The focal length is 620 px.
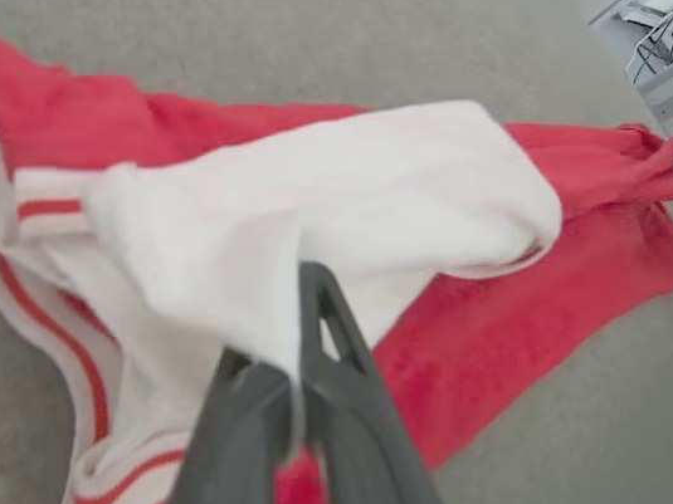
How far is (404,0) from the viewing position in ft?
1.220

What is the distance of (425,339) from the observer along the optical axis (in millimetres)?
254

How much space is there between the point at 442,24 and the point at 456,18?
23 mm

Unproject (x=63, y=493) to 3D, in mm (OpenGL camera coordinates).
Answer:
(-69, -61, -158)

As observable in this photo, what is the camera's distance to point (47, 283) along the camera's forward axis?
16.2 cm

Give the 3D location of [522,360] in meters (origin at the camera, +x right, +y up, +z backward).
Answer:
(0.084, -0.048, -0.293)

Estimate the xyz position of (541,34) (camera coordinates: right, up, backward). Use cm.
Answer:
(16.1, 17.1, -48.2)

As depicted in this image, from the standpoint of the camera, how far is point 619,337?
366mm

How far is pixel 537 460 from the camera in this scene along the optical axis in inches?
11.03

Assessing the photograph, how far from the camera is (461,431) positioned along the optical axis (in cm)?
25.7

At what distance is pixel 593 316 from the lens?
0.342 m

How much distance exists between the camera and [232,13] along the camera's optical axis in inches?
10.67

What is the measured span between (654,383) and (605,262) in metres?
0.073

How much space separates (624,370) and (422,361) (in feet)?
0.536

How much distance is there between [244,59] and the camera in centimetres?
26.2
